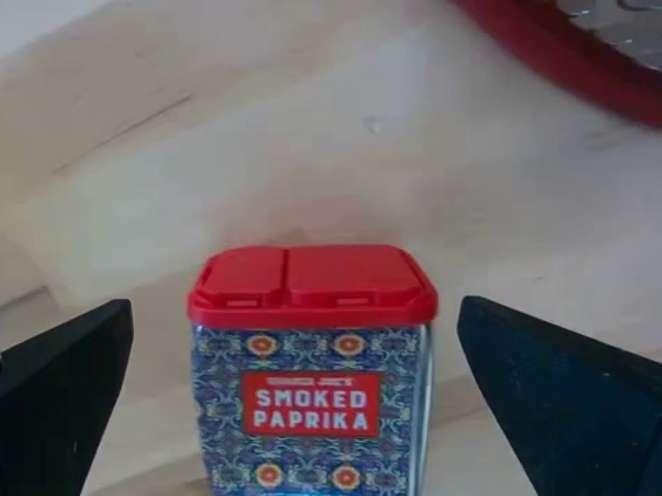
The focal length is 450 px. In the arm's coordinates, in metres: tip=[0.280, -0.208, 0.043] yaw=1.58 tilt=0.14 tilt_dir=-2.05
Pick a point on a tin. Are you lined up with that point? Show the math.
Tin: at (312, 365)
Going straight down, the gripper lands at: (310, 312)
Gap right in the image ~ 0.001 m
Gap up in the image ~ -0.016 m
Image right, in the arm's axes = (cos(yaw), sin(yaw)) = (cos(1.58), sin(1.58)) = (-0.009, 1.000)
Image up, in the arm's axes = (-sin(yaw), cos(yaw)) = (-1.000, -0.009)
Move = gap right * image right + gap up * image up = 0.001 * (-0.009, 1.000) + (-0.016) * (-1.000, -0.009) = (0.016, 0.001) m
Target = tip + move = (0.280, -0.208) + (0.016, 0.001) = (0.296, -0.207) m
Distance to move = sqrt(0.016**2 + 0.001**2) = 0.016 m
Lined up (within 0.02 m)? 0.016 < 0.02, so yes
